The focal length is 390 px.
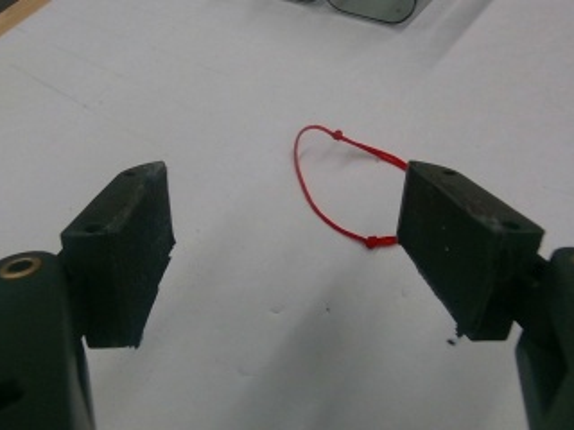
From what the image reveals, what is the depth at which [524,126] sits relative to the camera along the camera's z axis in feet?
0.551

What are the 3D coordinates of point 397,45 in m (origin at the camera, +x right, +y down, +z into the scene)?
(0.058, -0.090, 0.210)

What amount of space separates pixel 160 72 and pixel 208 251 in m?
0.136

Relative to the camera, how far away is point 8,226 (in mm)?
187

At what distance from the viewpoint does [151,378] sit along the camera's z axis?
0.135 metres

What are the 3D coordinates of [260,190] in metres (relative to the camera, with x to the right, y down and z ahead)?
(-0.012, -0.011, 0.173)

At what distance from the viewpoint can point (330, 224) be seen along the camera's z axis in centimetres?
15.7

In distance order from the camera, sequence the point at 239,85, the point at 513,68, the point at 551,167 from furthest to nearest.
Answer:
the point at 239,85, the point at 513,68, the point at 551,167

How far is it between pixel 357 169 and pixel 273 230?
46mm

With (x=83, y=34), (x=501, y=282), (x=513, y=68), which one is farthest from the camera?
(x=83, y=34)

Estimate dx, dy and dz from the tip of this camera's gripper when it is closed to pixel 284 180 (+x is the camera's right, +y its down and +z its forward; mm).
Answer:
(0, -11, 66)

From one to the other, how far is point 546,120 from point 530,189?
0.122ft

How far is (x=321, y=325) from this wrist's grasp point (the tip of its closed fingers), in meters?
0.053

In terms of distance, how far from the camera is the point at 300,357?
0.132m

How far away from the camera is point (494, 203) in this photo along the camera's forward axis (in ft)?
0.287

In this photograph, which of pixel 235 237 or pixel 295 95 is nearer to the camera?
pixel 235 237

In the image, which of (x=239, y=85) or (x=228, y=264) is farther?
(x=239, y=85)

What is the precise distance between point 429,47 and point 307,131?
0.081 meters

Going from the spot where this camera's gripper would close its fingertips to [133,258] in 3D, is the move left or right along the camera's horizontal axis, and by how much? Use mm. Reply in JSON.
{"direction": "left", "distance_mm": 32}

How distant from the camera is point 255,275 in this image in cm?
15.1

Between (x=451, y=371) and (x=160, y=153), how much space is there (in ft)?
0.522

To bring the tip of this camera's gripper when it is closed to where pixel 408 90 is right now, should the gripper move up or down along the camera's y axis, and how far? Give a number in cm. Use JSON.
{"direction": "up", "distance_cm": 5.6}

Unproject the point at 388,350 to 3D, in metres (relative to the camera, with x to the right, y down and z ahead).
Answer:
(0.033, 0.044, 0.129)

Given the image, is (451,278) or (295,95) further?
(295,95)

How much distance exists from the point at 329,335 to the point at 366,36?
0.166 meters

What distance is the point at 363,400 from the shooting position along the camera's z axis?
122 mm

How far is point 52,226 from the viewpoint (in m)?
0.182
